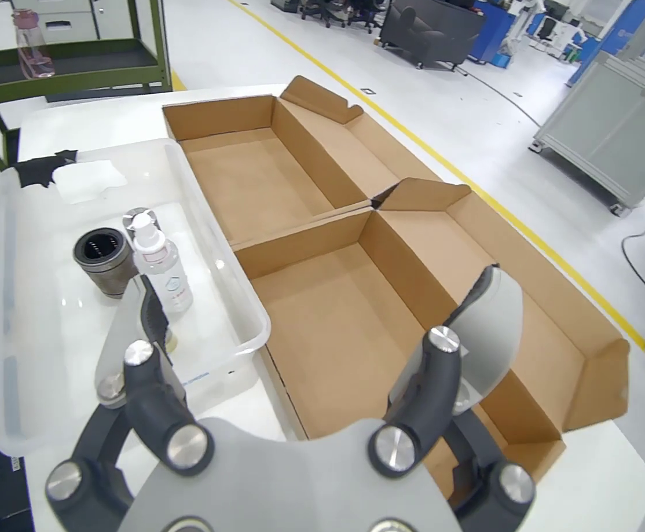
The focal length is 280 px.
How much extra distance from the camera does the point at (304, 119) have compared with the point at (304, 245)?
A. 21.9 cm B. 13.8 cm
B. 13.8 cm
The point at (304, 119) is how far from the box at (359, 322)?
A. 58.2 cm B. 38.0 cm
B. 38.0 cm
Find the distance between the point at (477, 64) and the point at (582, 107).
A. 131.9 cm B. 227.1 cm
B. 227.1 cm
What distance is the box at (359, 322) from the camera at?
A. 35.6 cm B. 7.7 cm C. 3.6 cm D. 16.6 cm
A. 35.6 cm
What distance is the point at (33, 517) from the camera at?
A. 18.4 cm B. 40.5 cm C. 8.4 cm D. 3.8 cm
A. 18.4 cm
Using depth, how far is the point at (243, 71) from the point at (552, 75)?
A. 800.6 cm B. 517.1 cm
B. 517.1 cm
